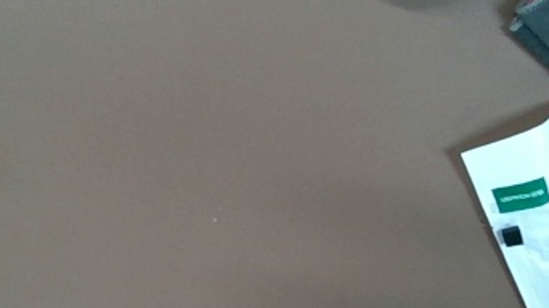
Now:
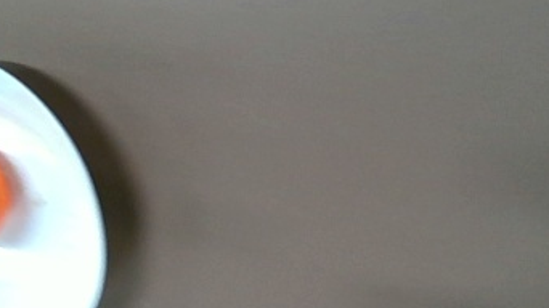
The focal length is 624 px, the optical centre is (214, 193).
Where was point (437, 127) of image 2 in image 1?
[57, 110]
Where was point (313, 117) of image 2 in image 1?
out of view
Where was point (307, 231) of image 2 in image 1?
out of view
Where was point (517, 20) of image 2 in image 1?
[102, 51]
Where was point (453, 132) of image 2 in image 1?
[66, 114]
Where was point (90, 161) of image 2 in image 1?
out of view
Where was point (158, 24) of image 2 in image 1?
out of view
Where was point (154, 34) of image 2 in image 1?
out of view
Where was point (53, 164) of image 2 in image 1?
out of view
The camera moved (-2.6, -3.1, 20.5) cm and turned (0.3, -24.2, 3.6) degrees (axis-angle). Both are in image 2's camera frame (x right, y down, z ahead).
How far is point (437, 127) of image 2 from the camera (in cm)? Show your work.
Match in image 1: (57, 110)
Lens distortion: small
With the camera's turn undone = (57, 110) rotated by (-0.3, 24.2, -3.6) degrees = (320, 116)
Parallax in x = 320 - 437 = -117 px
Pixels from centre = 320 - 214 = 106 px
Depth = (focal length * move right - pixels from centre * move ahead) / parallax = (624 * (-2.6) - 106 * 20.5) / (-117) = (-1622.4 - 2173) / (-117) = -3795.4 / (-117) = 32.4 cm
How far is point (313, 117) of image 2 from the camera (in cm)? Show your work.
Match in image 1: out of view, so can't triangulate
Depth by eye: about 34.4 cm
